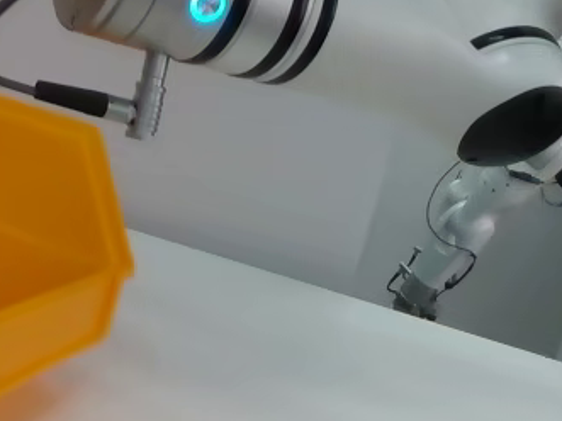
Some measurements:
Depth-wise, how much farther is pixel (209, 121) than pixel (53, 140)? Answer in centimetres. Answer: 32.8 centimeters.
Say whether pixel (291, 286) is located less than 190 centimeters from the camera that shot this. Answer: Yep.
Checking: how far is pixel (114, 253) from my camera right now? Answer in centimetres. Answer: 47.4 centimeters.
